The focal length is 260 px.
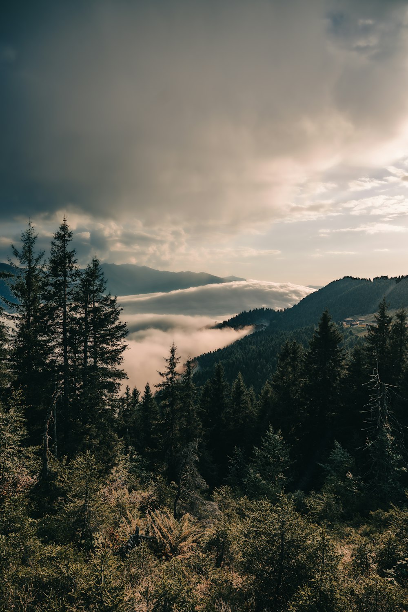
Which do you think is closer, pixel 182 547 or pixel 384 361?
pixel 182 547

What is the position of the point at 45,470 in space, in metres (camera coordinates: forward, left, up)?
(14.25, 8.73, -9.06)

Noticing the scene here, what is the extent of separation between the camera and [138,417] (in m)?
52.6

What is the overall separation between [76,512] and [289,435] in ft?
82.0

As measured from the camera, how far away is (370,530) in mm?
12398

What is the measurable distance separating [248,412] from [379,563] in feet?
92.7

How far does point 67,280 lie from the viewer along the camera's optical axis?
1956 centimetres

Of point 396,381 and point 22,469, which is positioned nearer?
point 22,469

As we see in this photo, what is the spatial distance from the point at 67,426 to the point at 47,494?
18.5ft

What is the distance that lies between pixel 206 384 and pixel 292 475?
70.9ft

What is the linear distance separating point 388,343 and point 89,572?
1503 inches

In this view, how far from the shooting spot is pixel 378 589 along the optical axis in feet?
21.2

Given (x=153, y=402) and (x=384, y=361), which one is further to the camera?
(x=153, y=402)

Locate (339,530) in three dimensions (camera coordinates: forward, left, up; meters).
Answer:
(12.62, -6.59, -10.95)

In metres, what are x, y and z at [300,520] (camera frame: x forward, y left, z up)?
(8.98, -3.36, -7.44)

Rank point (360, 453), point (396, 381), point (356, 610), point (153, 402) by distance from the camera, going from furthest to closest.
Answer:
point (153, 402) → point (396, 381) → point (360, 453) → point (356, 610)

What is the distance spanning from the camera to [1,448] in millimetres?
12969

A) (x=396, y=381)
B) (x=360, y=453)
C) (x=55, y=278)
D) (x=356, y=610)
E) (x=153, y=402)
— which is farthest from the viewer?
(x=153, y=402)

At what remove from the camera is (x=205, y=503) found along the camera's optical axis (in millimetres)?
17000

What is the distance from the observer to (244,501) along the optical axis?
53.8 feet

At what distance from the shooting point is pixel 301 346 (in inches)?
1531

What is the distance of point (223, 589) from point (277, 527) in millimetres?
2741

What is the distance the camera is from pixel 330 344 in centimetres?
3053
